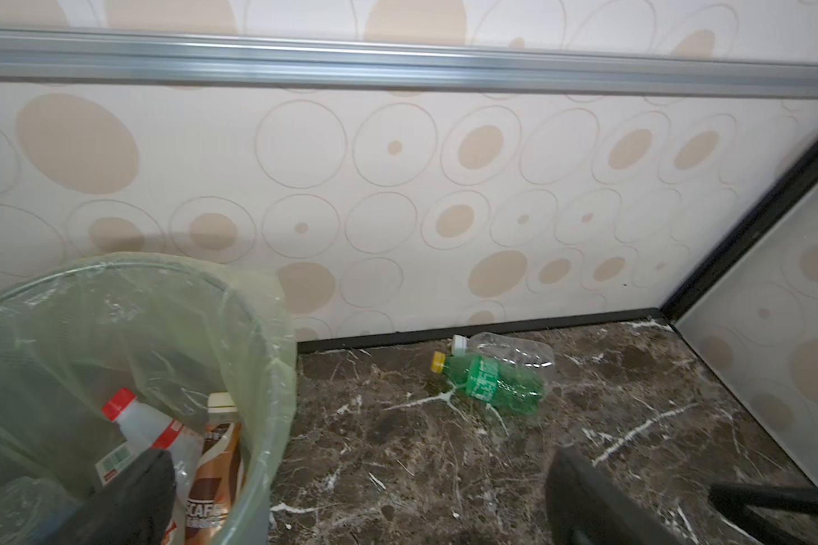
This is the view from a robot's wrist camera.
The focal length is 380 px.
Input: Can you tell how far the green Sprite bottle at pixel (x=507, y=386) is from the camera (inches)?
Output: 21.6 inches
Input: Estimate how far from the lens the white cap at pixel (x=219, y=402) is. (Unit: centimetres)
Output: 39.5 centimetres
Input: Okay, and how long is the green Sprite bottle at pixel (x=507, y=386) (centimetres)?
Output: 16.3 centimetres
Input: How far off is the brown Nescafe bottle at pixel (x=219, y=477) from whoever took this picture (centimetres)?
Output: 36.4 centimetres
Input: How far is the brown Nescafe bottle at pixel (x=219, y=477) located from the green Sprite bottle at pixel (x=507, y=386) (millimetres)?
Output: 398 millimetres
